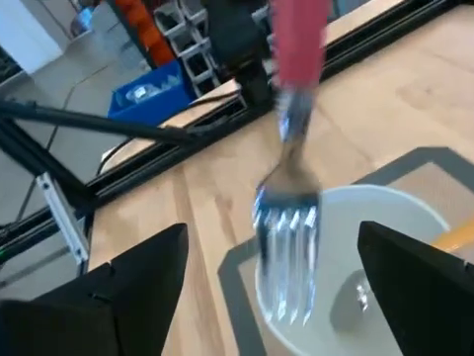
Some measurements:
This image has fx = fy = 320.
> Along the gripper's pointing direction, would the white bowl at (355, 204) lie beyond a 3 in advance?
yes
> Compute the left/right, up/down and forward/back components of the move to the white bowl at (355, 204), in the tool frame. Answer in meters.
0.090 m right; 0.064 m down; 0.163 m forward
